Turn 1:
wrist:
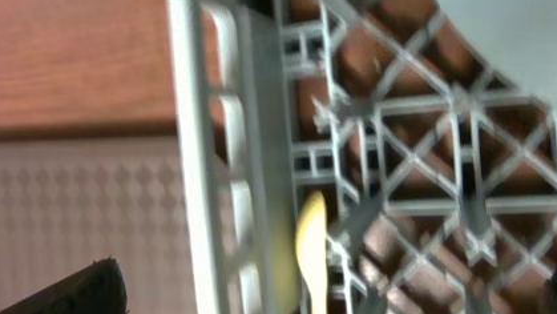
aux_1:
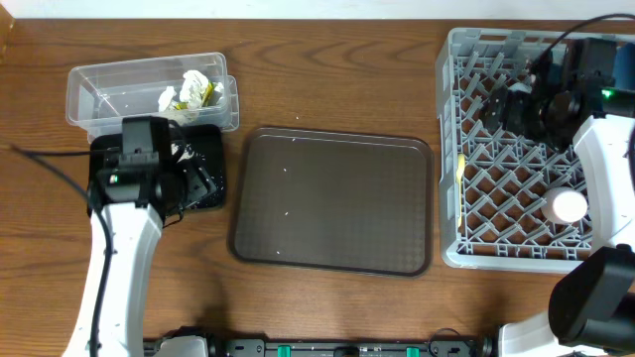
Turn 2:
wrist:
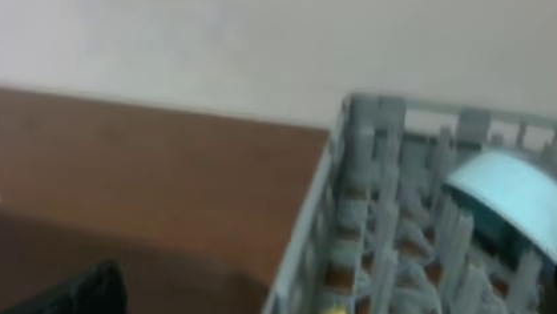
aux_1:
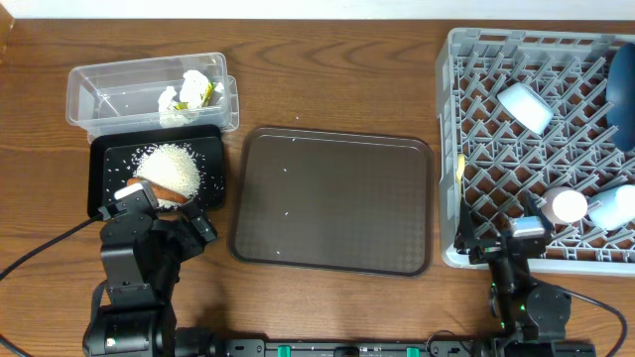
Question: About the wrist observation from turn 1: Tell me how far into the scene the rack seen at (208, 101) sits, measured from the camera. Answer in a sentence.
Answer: It's about 7.0 inches away.

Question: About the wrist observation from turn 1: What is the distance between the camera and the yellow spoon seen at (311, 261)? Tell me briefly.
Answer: 9.1 inches.

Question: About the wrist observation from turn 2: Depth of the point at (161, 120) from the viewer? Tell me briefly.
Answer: 25.0 inches, roughly.

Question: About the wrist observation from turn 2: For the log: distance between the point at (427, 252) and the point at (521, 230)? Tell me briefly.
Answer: Straight line: 4.6 inches.

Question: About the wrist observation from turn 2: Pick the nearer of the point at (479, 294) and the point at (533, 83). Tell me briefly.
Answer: the point at (479, 294)

